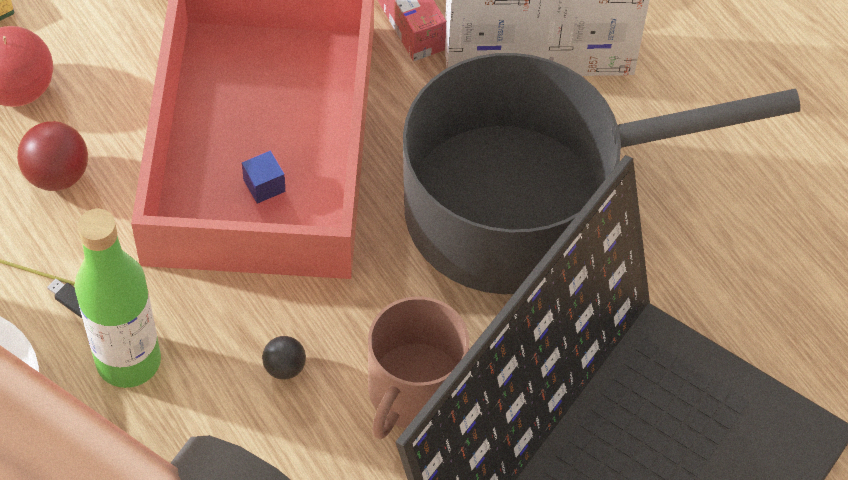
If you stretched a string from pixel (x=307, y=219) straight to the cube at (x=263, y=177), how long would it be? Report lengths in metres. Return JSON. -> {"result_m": 0.06}
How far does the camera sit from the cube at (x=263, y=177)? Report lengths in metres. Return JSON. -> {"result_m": 1.76}
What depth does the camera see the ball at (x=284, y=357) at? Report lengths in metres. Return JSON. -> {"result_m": 1.66}
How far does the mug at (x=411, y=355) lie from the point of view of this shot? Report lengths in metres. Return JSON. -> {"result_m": 1.70}
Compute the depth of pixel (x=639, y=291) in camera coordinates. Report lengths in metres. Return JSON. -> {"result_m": 1.69}
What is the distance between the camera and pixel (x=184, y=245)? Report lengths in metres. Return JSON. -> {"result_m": 1.71}
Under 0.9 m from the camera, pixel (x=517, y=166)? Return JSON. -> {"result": false}
